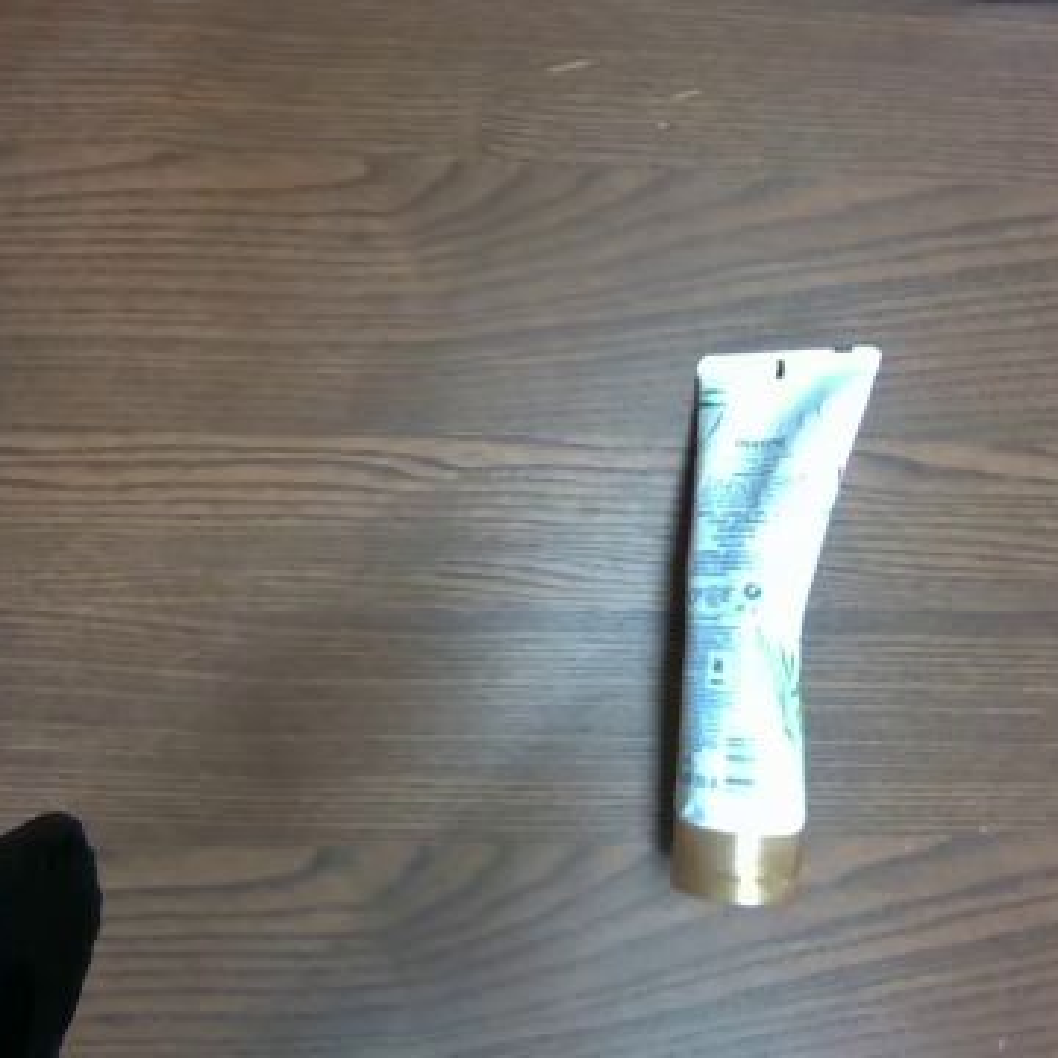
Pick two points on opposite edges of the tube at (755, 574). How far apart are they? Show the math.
True span ~ 21.0 cm
Opposite edges: (705, 896), (790, 350)
Apparent span = sqrt((790 - 705)**2 + (896 - 350)**2) = 553 px
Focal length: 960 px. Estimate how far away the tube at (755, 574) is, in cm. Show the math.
Distance = focal length * true span / apparent span = 960 * 21.0 / 553 = 36.5 cm
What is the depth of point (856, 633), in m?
0.398
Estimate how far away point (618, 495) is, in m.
0.397
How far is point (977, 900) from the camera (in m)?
0.387
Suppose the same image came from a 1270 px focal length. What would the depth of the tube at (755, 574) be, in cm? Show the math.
Distance = focal length * true span / apparent span = 1270 * 21.0 / 553 = 48.2 cm
